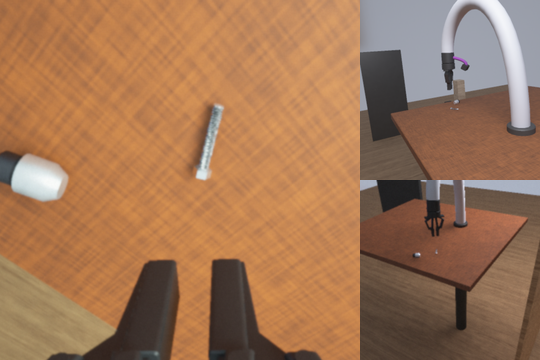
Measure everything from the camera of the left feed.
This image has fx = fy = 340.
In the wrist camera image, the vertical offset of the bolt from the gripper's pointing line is 1.8 cm up.
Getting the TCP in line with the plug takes 9.5 cm to the left and 0.5 cm up.
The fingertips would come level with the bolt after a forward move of 9.5 cm.
